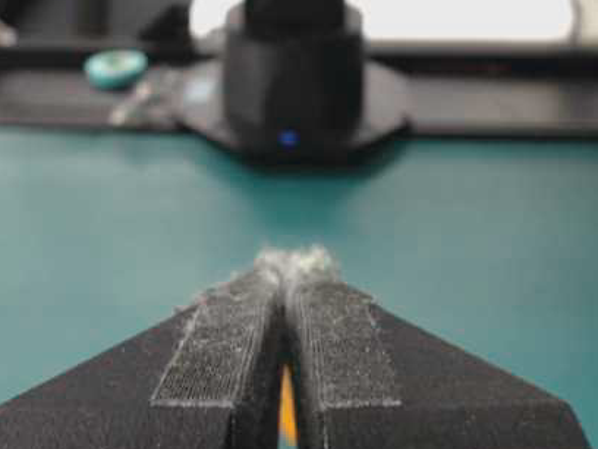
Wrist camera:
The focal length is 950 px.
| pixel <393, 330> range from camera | 4.5 inches |
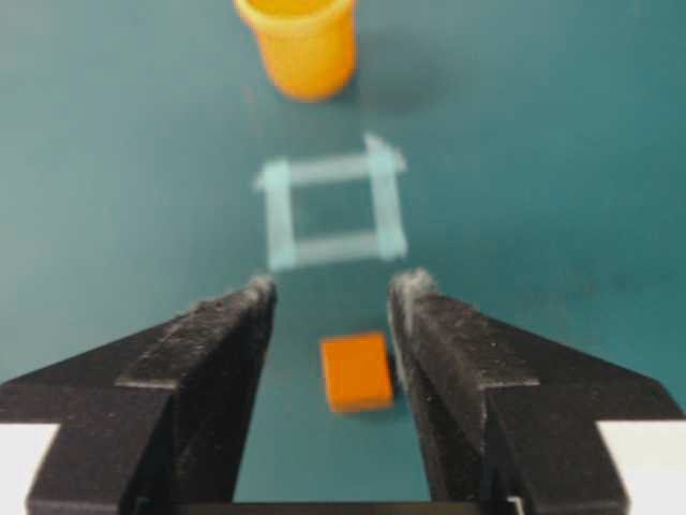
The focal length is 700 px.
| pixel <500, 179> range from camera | 13.5 inches |
